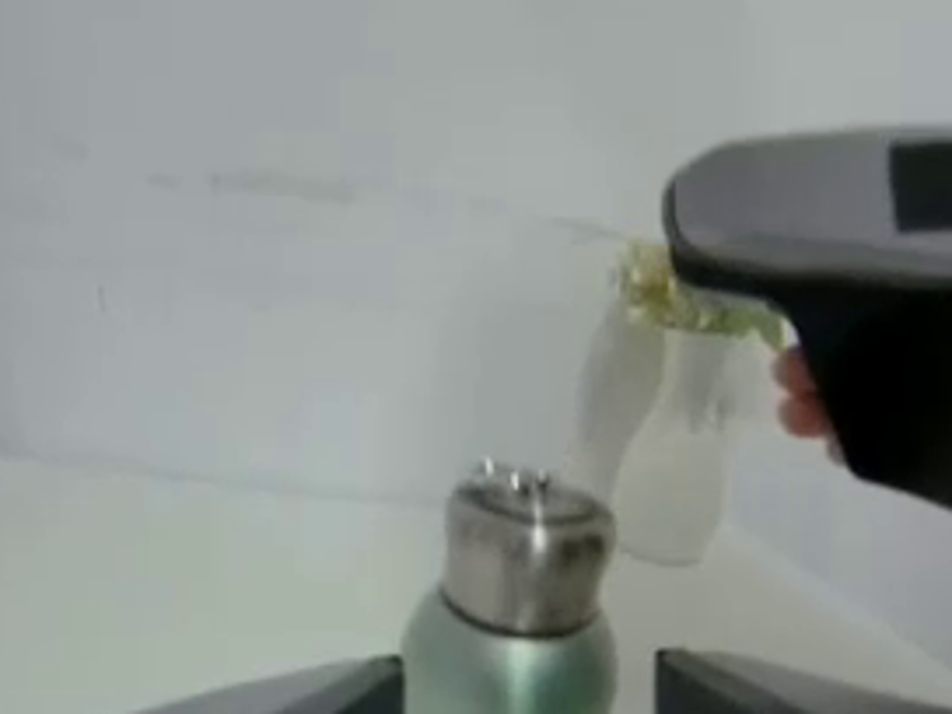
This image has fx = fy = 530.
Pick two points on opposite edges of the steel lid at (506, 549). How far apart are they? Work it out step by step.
Physical span: about 4.4 cm
Endpoints: (446, 534), (602, 573)
Span in pixels = sqrt((602 - 446)^2 + (573 - 534)^2) = 161 px
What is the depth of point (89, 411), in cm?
44.5
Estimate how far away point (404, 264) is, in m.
0.477
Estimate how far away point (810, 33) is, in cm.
50.5
